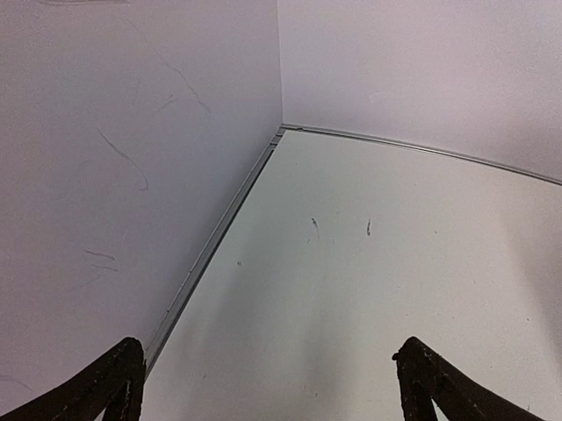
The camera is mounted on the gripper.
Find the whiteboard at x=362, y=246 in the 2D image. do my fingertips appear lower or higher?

lower

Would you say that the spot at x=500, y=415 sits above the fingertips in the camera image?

no

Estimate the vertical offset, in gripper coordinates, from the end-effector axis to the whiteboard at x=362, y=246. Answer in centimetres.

down: 8.7 cm

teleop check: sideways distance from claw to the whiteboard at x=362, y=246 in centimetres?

right: 9.5 cm

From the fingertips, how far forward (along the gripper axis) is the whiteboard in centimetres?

20.1 cm

